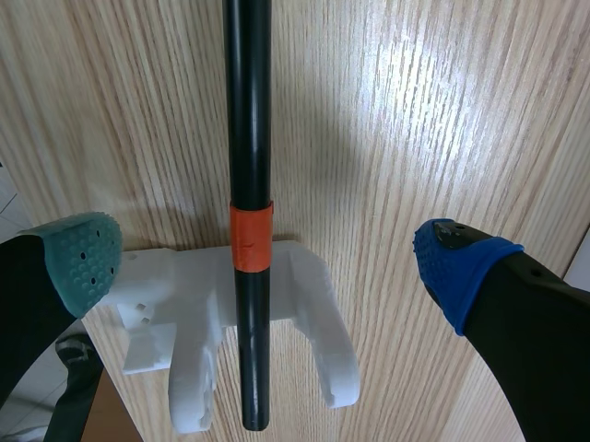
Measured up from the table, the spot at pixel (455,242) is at 0.051 metres.
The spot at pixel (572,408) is 0.091 metres above the table.
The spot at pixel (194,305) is 0.025 metres above the table.
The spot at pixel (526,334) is 0.077 metres above the table.
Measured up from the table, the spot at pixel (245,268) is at 0.039 metres.
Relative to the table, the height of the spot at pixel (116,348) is 0.000 metres.
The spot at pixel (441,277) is 0.053 metres above the table.
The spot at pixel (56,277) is 0.049 metres above the table.
